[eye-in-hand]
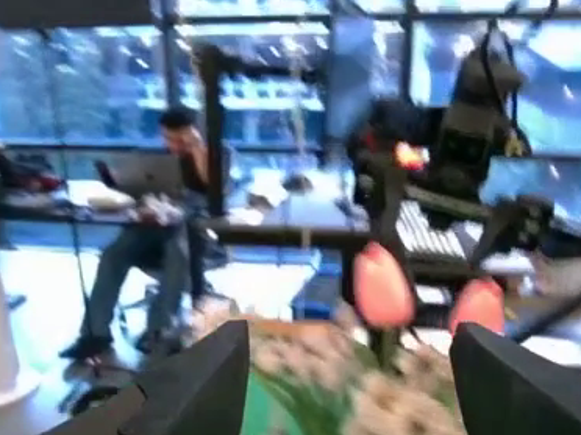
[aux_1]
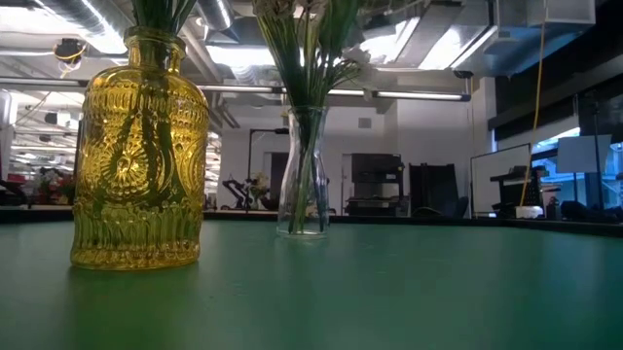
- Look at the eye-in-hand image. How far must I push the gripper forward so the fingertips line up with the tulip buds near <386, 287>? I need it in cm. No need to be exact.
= 21
